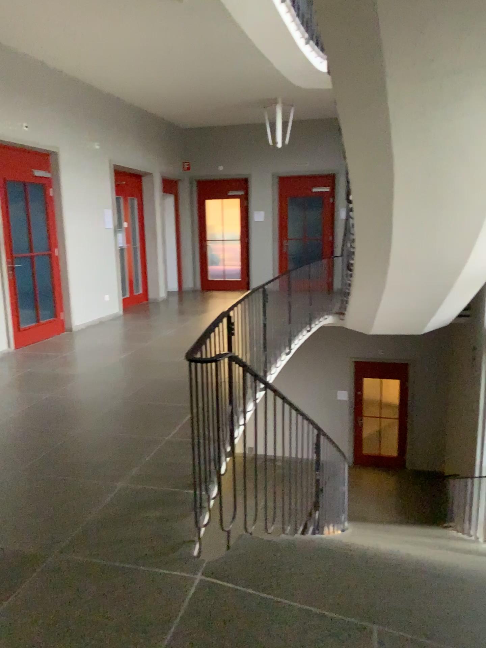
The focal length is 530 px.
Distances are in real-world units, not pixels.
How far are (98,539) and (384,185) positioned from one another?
3337mm

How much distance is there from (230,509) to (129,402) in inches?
70.1

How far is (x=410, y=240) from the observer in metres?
4.83

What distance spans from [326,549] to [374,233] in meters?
3.08

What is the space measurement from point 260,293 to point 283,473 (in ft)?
6.26

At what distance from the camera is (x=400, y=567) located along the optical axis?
2312 millimetres

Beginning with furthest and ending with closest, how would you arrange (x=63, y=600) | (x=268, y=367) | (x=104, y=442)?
(x=268, y=367), (x=104, y=442), (x=63, y=600)

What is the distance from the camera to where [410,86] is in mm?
3350

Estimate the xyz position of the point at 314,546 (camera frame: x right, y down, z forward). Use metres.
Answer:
(0.33, 1.04, 2.42)

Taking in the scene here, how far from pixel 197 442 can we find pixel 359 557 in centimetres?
87

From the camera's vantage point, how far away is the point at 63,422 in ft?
12.9

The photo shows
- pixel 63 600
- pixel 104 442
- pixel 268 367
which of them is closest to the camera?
pixel 63 600

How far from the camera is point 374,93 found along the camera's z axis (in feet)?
11.5

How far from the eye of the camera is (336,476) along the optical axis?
4703mm

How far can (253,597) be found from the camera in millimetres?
2088

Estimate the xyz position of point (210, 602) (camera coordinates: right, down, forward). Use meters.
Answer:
(-0.12, 1.10, 2.06)

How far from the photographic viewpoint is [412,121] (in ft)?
11.9

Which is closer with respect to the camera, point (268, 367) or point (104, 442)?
point (104, 442)

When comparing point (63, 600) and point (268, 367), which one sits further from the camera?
point (268, 367)

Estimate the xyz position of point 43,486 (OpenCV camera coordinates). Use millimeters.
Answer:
(-1119, 952, 3010)

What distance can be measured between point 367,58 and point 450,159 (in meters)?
1.12

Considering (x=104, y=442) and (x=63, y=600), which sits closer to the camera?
(x=63, y=600)

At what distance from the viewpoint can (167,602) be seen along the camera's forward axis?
208 centimetres
